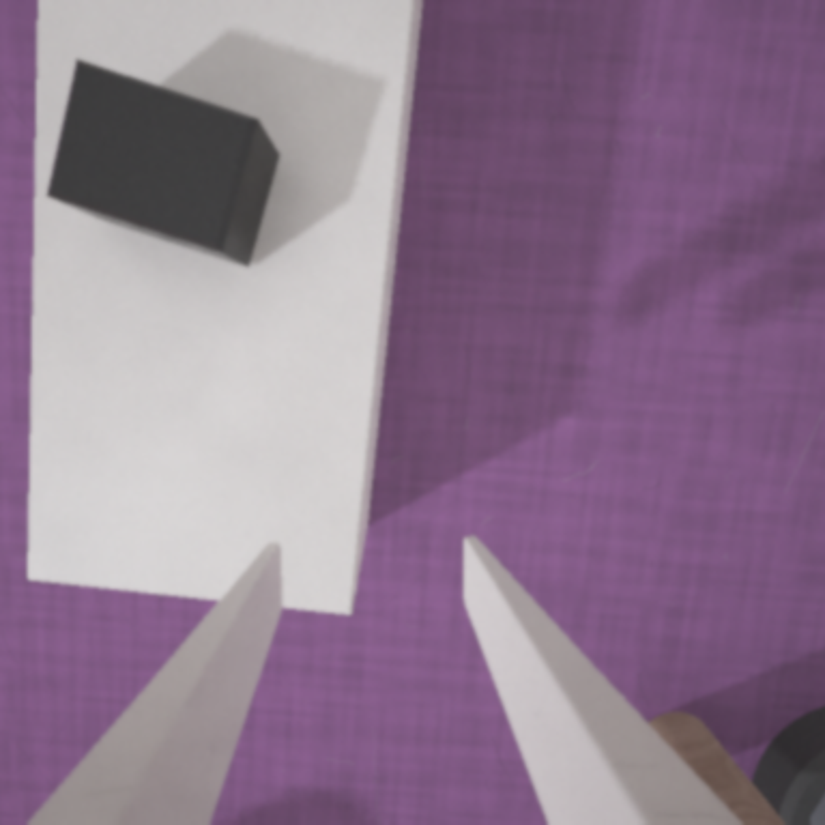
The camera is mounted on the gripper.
Which way and how far, horizontally and vertically, to line the fingers up with the box at (211, 353)? Say it as you would aloud.
Answer: Left: four centimetres, then up: five centimetres
Gripper-to-block at (164, 164) alignment offset, please. Say it as you would aloud.
Answer: Left: five centimetres, then up: nine centimetres
sideways and vertical correction to aim the gripper at the cylinder at (714, 768)? Say it as you would aloud.
Answer: Right: thirteen centimetres, then down: eleven centimetres
Could you tell me the side and height adjustment to line the gripper up with the spot at pixel (604, 196)? Say it as you would aloud.
Answer: Right: nine centimetres, then up: twelve centimetres
